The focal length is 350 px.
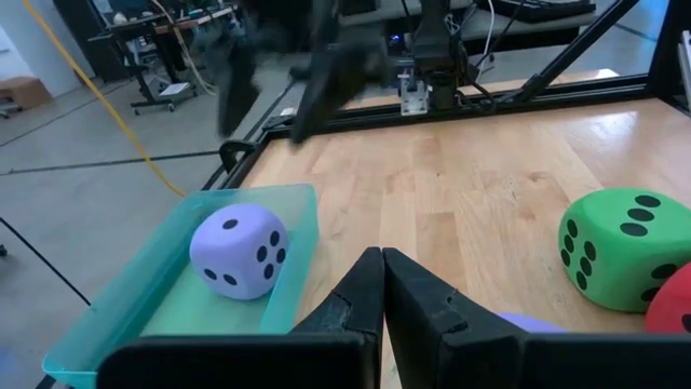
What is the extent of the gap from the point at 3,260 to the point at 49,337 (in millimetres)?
965

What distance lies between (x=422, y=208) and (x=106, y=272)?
1901mm

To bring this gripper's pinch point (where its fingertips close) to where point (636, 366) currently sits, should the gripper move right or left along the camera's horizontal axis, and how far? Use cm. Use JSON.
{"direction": "right", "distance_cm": 1.9}

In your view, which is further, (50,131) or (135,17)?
(50,131)

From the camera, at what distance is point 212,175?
2452mm

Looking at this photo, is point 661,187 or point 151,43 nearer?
point 661,187

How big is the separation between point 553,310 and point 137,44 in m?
4.941

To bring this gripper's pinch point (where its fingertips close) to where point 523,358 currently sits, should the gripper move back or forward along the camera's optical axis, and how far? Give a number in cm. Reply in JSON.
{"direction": "back", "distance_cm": 7.4}

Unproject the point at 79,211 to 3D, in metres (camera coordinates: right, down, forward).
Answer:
(-1.842, 0.090, 2.369)

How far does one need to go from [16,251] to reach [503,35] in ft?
9.245

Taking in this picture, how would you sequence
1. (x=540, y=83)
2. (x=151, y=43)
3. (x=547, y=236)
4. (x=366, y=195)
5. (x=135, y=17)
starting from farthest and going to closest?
(x=151, y=43)
(x=135, y=17)
(x=540, y=83)
(x=366, y=195)
(x=547, y=236)

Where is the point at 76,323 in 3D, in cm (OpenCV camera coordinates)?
(-24.0, 11.0, 30.4)

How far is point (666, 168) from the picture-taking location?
440mm

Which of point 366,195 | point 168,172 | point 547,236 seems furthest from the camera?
point 168,172

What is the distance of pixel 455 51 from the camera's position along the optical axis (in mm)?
612

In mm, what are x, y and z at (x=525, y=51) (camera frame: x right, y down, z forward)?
(476, -395, 934)

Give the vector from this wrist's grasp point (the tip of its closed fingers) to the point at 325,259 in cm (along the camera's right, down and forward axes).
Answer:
(-3.7, 5.4, 30.6)

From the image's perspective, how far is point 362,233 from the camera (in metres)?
0.443

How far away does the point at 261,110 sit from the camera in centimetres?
345.6

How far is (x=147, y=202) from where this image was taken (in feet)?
7.553

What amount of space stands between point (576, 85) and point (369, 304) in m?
0.749

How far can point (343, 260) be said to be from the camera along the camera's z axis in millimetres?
410

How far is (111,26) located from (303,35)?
4.449 m

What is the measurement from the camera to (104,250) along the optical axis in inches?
76.46

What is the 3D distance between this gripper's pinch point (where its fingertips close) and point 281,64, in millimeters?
254

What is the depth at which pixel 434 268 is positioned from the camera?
0.375 m

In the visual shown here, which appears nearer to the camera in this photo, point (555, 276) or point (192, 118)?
point (555, 276)
